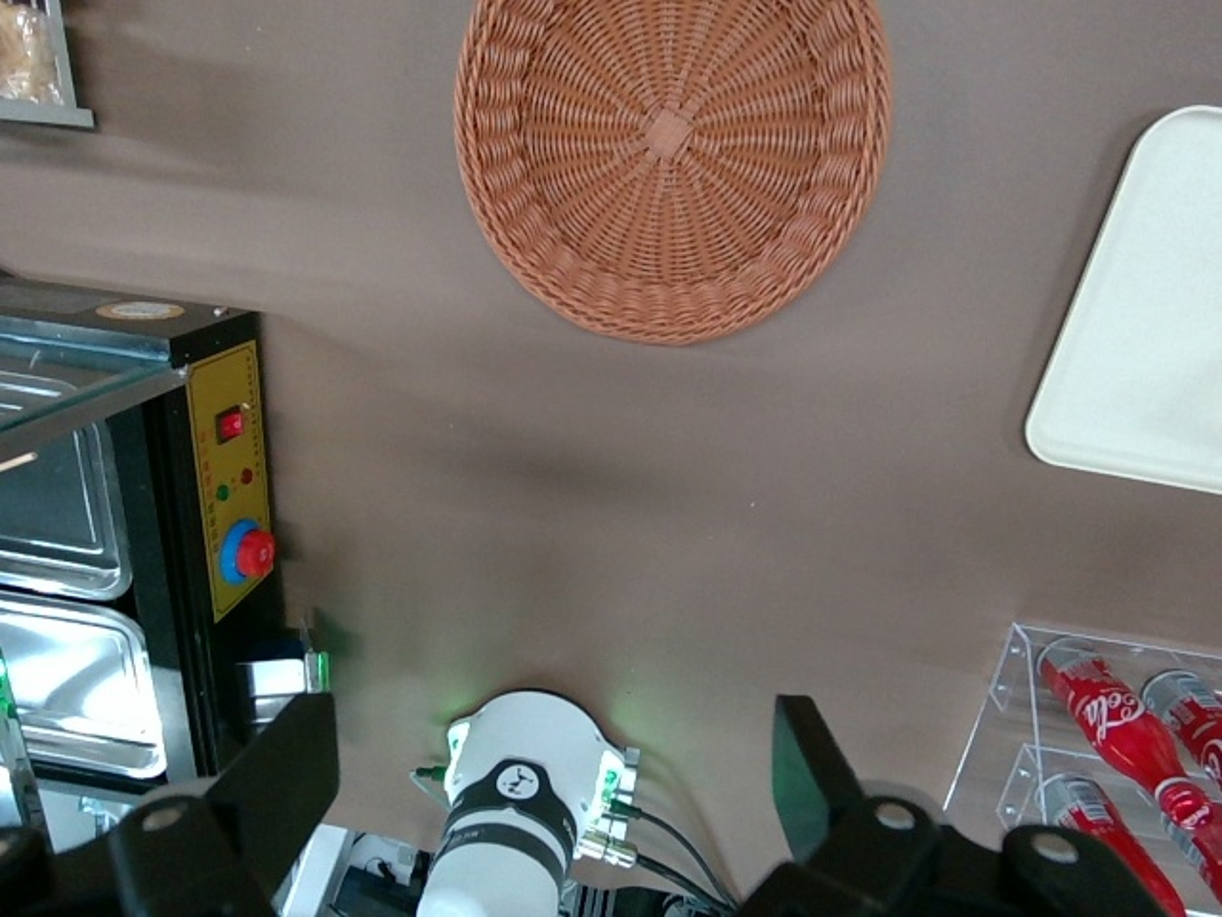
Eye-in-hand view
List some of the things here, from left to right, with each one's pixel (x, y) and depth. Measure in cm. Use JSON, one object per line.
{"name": "silver metal tray", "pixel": [62, 524], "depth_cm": 63.3}
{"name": "silver metal tray", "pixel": [81, 679], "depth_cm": 69.1}
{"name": "black toaster oven", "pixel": [138, 572], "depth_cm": 60.4}
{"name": "round wicker basket", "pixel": [650, 170], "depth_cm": 55.0}
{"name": "clear plastic bin", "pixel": [1022, 738], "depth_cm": 71.5}
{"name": "red soda bottle", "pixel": [1114, 719], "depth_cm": 58.1}
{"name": "white plastic tray", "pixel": [1131, 386], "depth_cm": 57.5}

